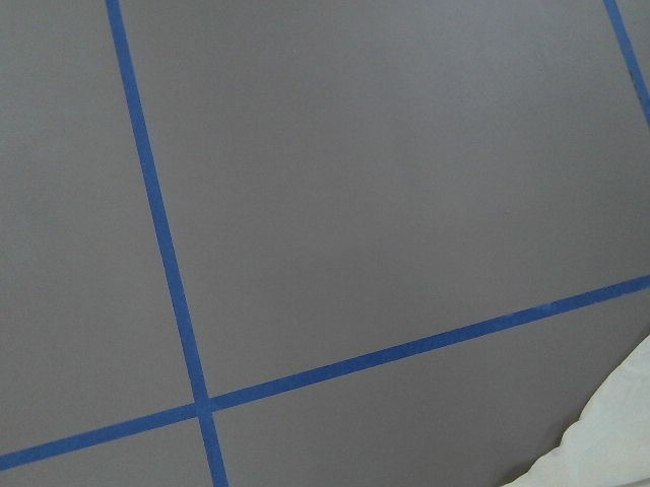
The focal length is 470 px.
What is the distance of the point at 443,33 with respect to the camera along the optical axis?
1.259ft

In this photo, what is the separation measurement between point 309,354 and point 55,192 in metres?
0.222

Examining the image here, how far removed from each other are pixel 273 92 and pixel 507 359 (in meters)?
0.270

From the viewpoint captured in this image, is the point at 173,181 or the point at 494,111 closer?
the point at 173,181

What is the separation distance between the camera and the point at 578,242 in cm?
36.8

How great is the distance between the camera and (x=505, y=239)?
1.197 ft

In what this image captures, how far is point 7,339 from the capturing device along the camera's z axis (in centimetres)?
33.3

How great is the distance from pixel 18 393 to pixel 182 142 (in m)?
0.213

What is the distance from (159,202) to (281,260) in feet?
0.330

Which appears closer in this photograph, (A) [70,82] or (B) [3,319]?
(B) [3,319]

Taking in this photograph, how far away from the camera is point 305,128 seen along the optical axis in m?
0.366

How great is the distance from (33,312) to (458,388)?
31.2 centimetres

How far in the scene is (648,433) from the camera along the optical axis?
0.347 meters

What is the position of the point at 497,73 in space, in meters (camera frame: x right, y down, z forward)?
(0.139, -0.140, 0.382)

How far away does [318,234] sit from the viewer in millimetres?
356

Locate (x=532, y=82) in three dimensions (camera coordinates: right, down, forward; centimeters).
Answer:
(16.8, -13.3, 38.3)

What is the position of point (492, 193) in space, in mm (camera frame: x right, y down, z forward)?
(130, -41, 369)

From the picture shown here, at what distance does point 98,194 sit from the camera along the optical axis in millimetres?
350

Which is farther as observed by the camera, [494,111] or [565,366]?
[494,111]

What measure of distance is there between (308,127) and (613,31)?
0.891ft

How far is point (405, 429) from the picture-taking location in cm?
34.2
